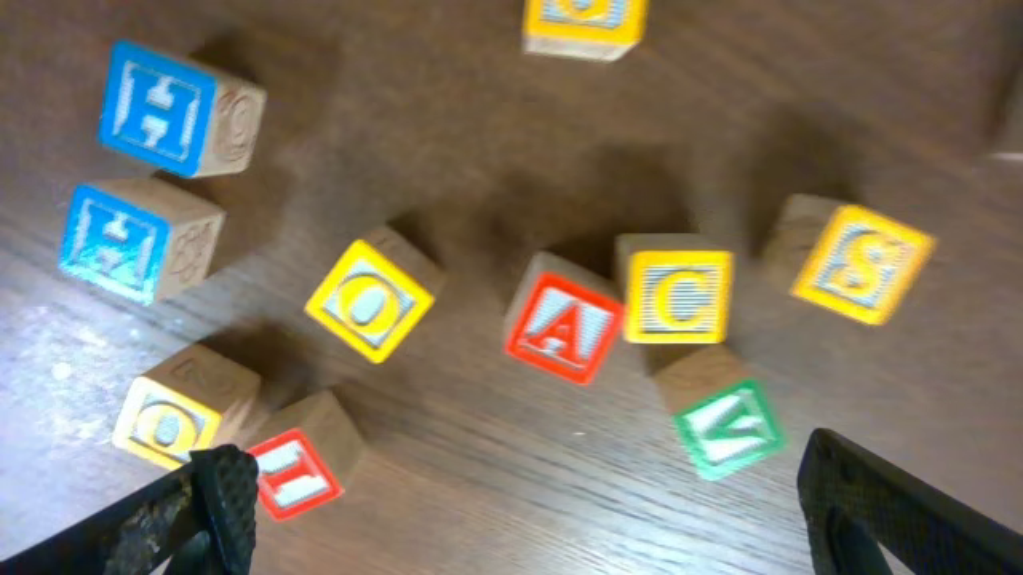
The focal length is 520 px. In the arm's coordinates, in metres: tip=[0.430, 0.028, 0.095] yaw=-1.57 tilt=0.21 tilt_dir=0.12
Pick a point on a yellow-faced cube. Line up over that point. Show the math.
Yellow-faced cube: pixel (673, 265)
Going straight down, the gripper lands at: (515, 339)
Offset right in the picture ≈ 0.047 m
Offset up in the picture ≈ 0.025 m
Picture right, in the arm's axes = (cos(yaw), sin(yaw)) = (cos(-1.57), sin(-1.57)) = (0.001, -1.000)
Picture up, in the arm's axes = (-sin(yaw), cos(yaw)) = (1.000, 0.001)
Move = offset right × picture right + offset up × picture up = 0.047 × (0.001, -1.000) + 0.025 × (1.000, 0.001) = (0.025, -0.047) m
Target = tip + move = (0.430, 0.028) + (0.025, -0.047) = (0.455, -0.019) m
Distance to move = √(0.025² + (-0.047)²) = 0.053 m
Lined up to begin with (within 0.02 m)? 0.053 ≥ 0.02, so no
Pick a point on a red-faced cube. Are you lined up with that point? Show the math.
Red-faced cube: pixel (563, 320)
Going straight down, the gripper lands at: (515, 339)
Offset right in the picture ≈ 0.015 m
Offset up in the picture ≈ 0.007 m
Picture right, in the arm's axes = (cos(yaw), sin(yaw)) = (cos(-1.57), sin(-1.57)) = (0.001, -1.000)
Picture up, in the arm's axes = (-sin(yaw), cos(yaw)) = (1.000, 0.001)
Move = offset right × picture right + offset up × picture up = 0.015 × (0.001, -1.000) + 0.007 × (1.000, 0.001) = (0.007, -0.015) m
Target = tip + move = (0.430, 0.028) + (0.007, -0.015) = (0.437, 0.013) m
Distance to move = √(0.007² + (-0.015)²) = 0.017 m
Lined up (within 0.02 m)? 0.017 < 0.02, so yes
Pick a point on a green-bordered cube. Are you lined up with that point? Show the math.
Green-bordered cube: pixel (729, 430)
Going straight down, the gripper lands at: (515, 339)
Offset right in the picture ≈ 0.071 m
Offset up in the picture ≈ -0.030 m
Picture right, in the arm's axes = (cos(yaw), sin(yaw)) = (cos(-1.57), sin(-1.57)) = (0.001, -1.000)
Picture up, in the arm's axes = (-sin(yaw), cos(yaw)) = (1.000, 0.001)
Move = offset right × picture right + offset up × picture up = 0.071 × (0.001, -1.000) + (-0.030) × (1.000, 0.001) = (-0.030, -0.071) m
Target = tip + move = (0.430, 0.028) + (-0.030, -0.071) = (0.400, -0.043) m
Distance to move = √((-0.030)² + (-0.071)²) = 0.077 m
Lined up (within 0.02 m)? 0.077 ≥ 0.02, so no
